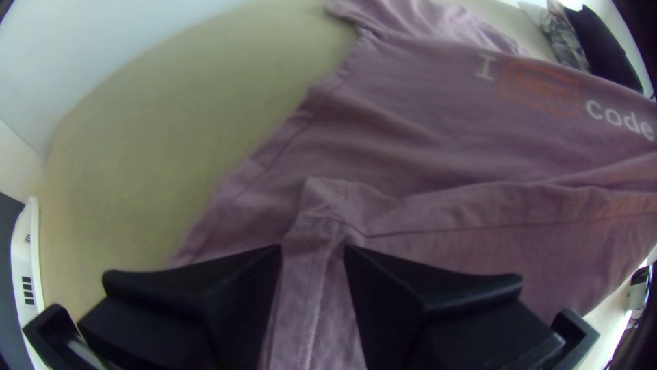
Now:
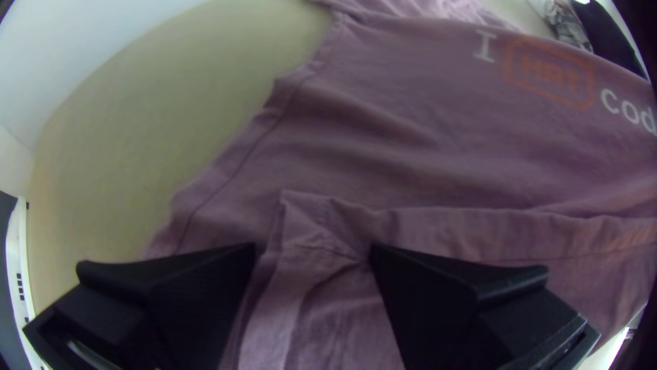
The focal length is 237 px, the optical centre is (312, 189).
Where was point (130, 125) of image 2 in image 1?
[161, 121]
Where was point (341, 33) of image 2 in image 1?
[364, 47]
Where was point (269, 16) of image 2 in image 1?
[295, 26]
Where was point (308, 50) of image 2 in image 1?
[336, 60]
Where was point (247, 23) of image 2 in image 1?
[275, 32]
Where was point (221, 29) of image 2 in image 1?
[250, 35]
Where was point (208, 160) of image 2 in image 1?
[249, 154]
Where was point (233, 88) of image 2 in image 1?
[269, 91]
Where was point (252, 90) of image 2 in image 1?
[288, 93]
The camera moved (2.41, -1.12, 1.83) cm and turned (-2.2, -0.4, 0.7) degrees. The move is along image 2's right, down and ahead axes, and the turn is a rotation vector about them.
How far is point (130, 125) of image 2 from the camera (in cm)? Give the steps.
Match in image 1: (161, 121)
Lens distortion: too large to triangulate
Depth by eye ≈ 16.0 cm
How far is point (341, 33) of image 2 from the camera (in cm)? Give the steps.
Match in image 1: (364, 47)
Lens distortion: too large to triangulate
Depth by eye ≈ 16.6 cm
